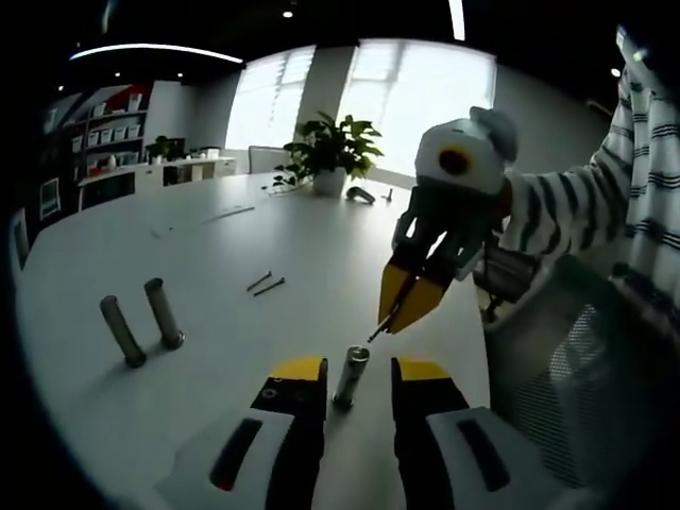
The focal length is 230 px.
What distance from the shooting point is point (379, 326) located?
0.157 metres

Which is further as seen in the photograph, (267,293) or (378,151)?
(378,151)

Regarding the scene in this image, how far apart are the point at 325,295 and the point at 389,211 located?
626 mm

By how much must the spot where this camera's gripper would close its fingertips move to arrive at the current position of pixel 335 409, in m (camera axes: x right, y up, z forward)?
(-0.019, -0.057, 0.029)

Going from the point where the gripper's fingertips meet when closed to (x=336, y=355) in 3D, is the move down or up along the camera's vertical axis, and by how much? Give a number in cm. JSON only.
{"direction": "down", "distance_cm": 3.1}

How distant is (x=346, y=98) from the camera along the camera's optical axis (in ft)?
7.534

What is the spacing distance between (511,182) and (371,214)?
561 millimetres

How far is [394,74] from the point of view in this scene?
1.974 metres

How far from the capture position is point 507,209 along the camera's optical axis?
0.201m

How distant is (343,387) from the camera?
13.5cm

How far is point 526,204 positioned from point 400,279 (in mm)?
176

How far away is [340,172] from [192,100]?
544.5cm

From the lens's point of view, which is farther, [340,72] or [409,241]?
[340,72]

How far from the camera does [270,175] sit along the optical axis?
1214 mm

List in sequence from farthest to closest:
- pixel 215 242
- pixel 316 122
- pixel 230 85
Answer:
pixel 230 85
pixel 316 122
pixel 215 242

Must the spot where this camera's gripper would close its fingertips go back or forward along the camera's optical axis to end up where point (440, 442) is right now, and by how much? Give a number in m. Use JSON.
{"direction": "back", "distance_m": 0.072}

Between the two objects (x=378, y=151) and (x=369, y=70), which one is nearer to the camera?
(x=378, y=151)

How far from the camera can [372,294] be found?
0.304 meters

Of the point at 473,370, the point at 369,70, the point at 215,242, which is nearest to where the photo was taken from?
the point at 473,370

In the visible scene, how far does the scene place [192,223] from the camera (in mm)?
397

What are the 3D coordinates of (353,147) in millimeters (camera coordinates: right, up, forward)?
(-9, 454, 834)

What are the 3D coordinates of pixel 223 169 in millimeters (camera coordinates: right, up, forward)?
(-1843, 1253, 2577)

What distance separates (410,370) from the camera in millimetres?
93

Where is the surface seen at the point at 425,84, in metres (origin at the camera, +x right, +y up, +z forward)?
(0.790, 1.975, 1.891)

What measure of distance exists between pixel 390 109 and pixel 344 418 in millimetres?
2762

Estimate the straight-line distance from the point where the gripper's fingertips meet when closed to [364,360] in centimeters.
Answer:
0.7

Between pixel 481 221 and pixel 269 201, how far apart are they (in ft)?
2.096
